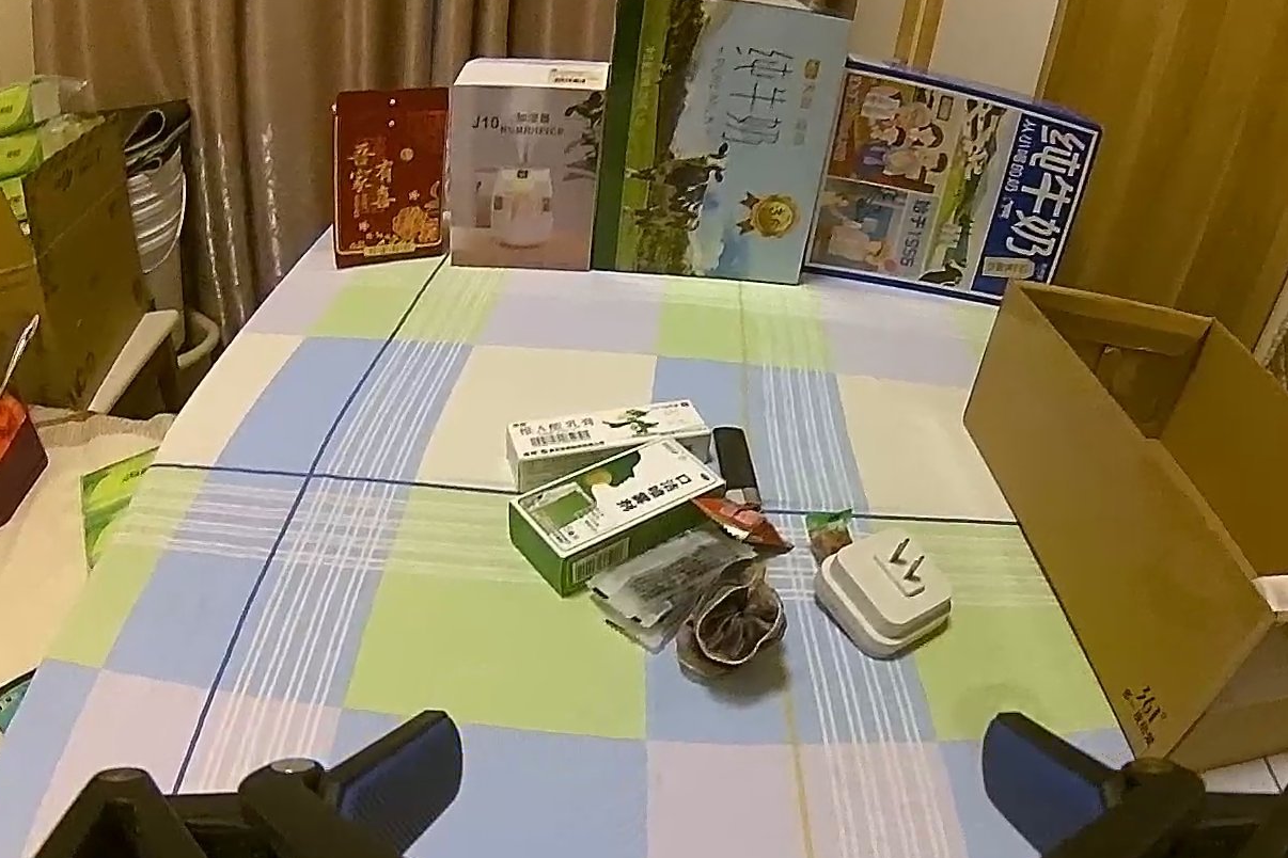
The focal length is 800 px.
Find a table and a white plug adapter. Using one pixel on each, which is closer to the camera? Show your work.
Table: at (553, 831), depth: about 32.1 cm
White plug adapter: at (884, 596), depth: about 41.8 cm
Comparison: 32.1 < 41.8
Answer: table
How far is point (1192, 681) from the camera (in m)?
0.347
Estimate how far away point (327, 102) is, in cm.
134.8
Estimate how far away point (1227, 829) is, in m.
0.078
